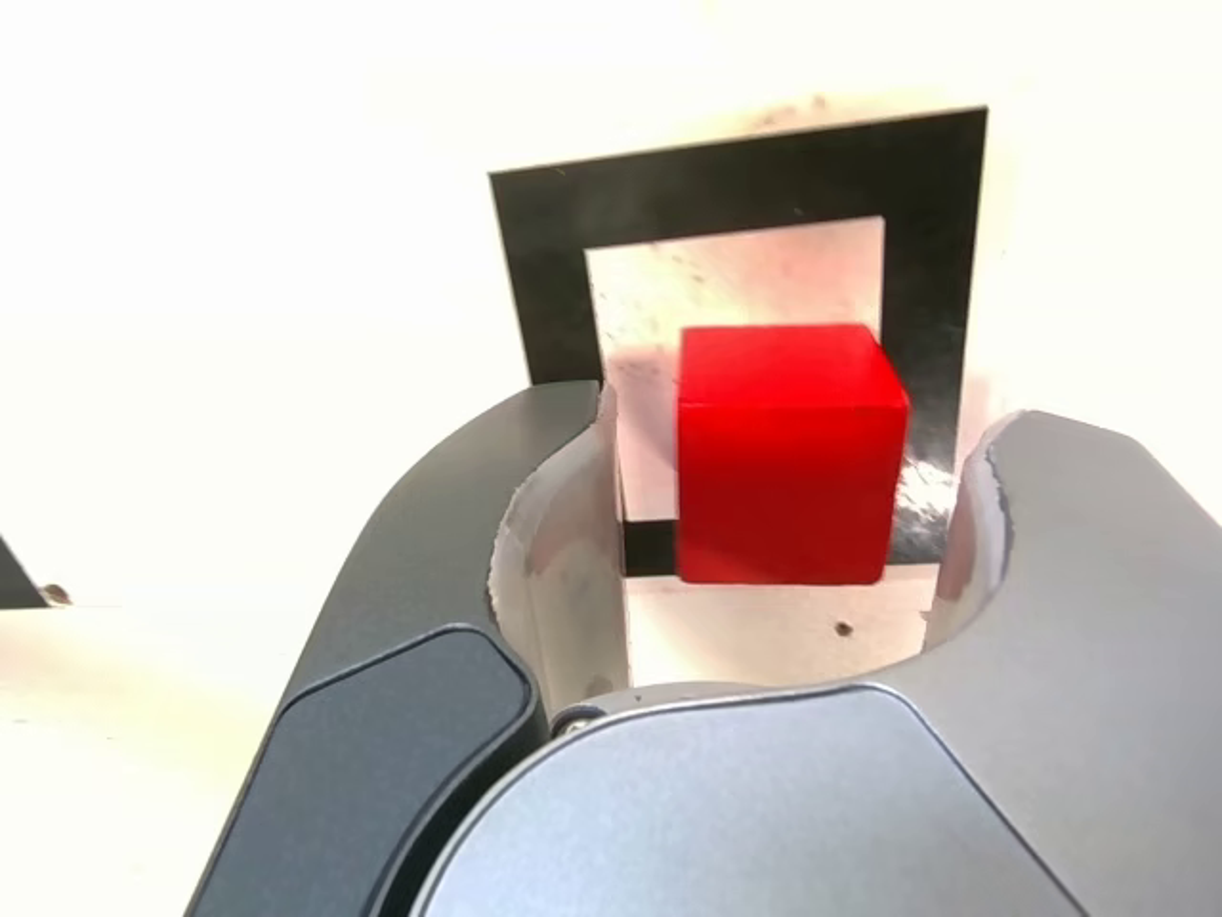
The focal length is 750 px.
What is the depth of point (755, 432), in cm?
12.4
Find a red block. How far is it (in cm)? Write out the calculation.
Location: (791, 411)
Endpoints: (678, 454), (902, 454)
Size in the image = 902 - 678 = 224 px
True size: about 3.7 cm
Distance = focal length * true size / size in the image = 750 * 3.7 / 224 = 12.4 cm
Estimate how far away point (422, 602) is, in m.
0.078
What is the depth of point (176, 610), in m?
0.224
